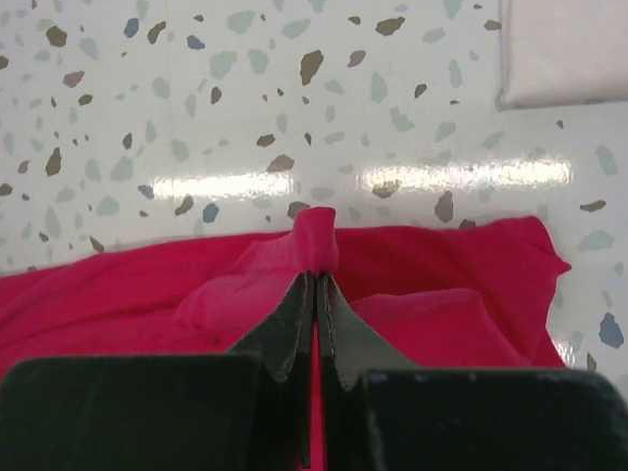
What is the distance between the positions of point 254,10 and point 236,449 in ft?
1.062

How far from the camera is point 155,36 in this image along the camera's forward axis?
32.3 cm

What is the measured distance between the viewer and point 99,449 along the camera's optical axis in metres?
0.030

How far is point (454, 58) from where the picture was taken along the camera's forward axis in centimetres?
27.0

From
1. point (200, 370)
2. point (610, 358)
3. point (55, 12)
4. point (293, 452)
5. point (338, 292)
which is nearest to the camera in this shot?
point (200, 370)

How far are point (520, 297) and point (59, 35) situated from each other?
39.7 cm

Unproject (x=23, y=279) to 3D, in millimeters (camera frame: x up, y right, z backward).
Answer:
(-37, -244, -358)

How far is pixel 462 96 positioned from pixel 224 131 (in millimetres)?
167

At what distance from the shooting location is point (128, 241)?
13.38 inches

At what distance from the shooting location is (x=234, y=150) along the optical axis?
1.025 feet

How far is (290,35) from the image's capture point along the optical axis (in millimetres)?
296

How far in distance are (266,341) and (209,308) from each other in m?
0.225

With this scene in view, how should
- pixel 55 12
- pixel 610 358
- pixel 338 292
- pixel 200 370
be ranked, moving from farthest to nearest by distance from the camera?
pixel 55 12 > pixel 610 358 > pixel 338 292 > pixel 200 370

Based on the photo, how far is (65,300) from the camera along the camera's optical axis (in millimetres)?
346

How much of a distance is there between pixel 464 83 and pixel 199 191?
200 mm

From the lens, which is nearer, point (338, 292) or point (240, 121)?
point (338, 292)

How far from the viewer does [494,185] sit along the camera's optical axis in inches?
10.61

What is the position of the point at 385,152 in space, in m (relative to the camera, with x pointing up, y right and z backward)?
(0.056, 0.048, -0.285)

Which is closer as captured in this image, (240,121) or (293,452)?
(293,452)

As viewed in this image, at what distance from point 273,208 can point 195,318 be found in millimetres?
96

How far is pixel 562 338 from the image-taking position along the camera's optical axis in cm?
26.5

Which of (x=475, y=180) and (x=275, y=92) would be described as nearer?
(x=475, y=180)

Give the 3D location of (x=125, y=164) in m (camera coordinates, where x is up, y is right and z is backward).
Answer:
(0.056, -0.148, -0.336)
